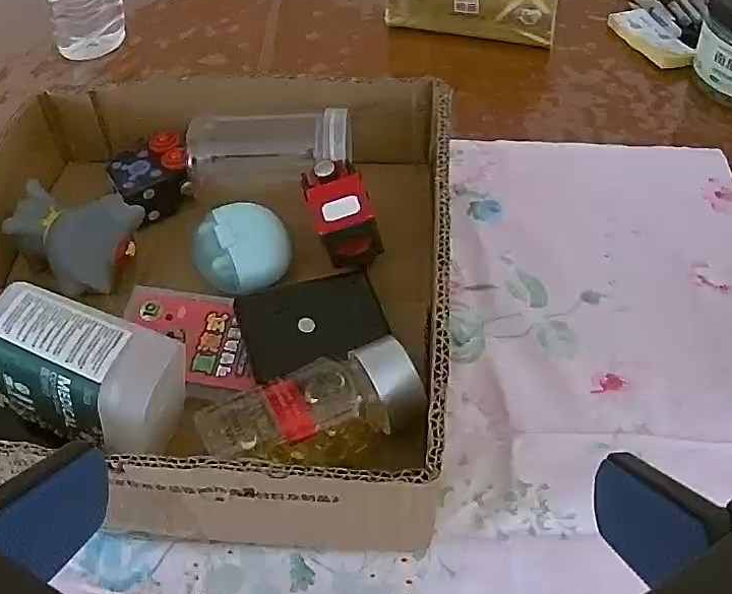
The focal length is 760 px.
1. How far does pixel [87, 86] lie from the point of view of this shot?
16.8 inches
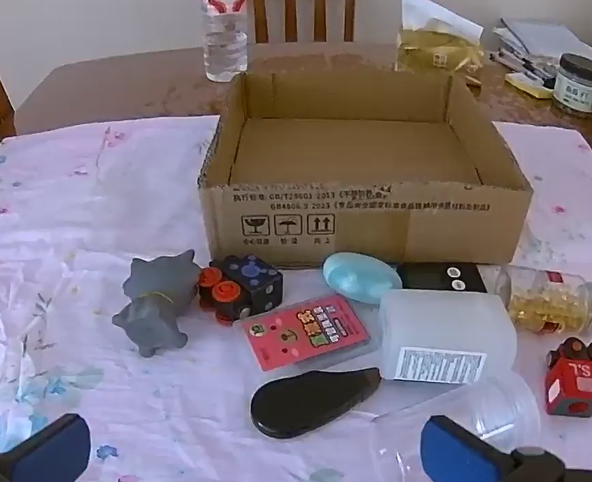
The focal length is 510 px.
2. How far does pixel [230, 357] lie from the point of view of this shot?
13.3 inches
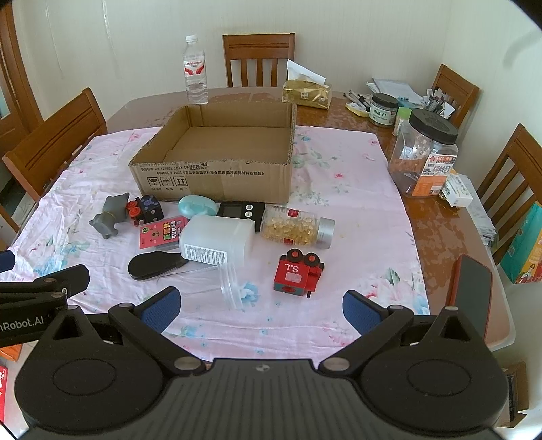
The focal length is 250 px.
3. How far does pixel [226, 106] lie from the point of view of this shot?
19.8 inches
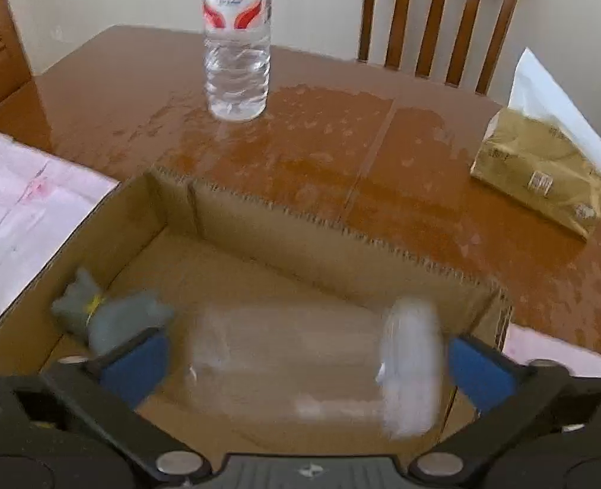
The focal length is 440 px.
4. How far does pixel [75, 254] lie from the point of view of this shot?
10.0 inches
